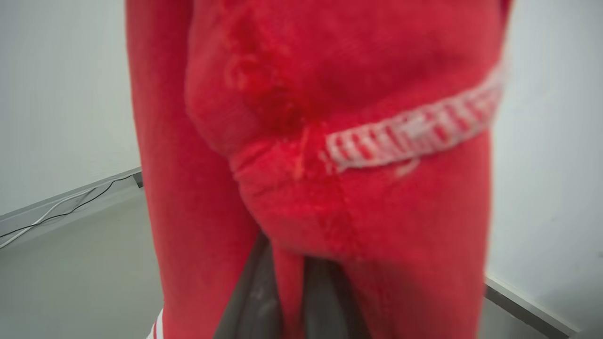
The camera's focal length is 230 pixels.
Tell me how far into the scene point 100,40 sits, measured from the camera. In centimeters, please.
58.8 cm

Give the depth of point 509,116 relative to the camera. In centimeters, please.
39.0 cm

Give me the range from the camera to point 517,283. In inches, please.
18.8 in

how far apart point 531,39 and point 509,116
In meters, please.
0.120 m

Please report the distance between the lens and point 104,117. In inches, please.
26.0 in

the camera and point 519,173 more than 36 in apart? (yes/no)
No

